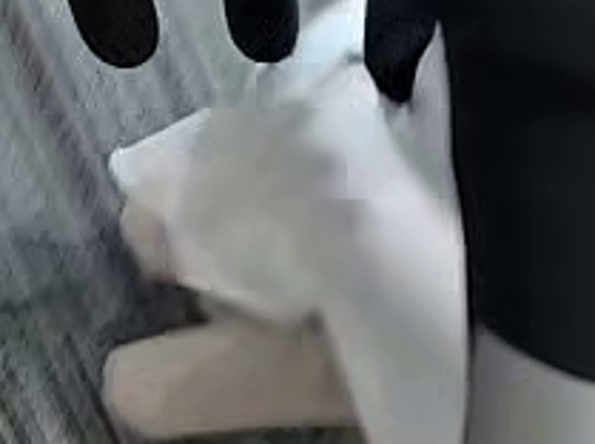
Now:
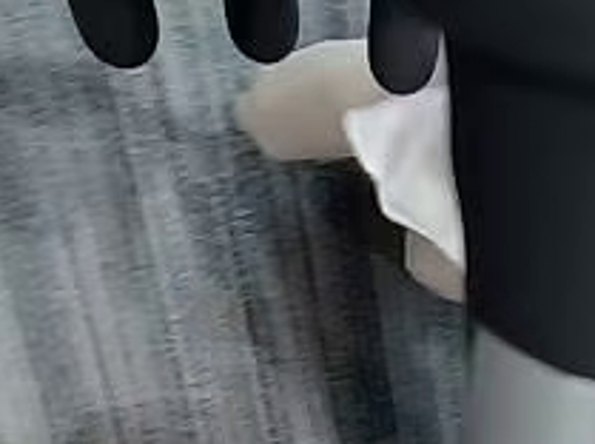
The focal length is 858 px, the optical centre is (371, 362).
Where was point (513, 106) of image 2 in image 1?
on the gripper
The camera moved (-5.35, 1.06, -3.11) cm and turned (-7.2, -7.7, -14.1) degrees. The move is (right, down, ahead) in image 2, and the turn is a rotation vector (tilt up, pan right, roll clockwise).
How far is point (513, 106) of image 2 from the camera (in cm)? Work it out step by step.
Match in image 1: it moves with the camera, so can't triangulate
Depth ≈ 6.2 cm
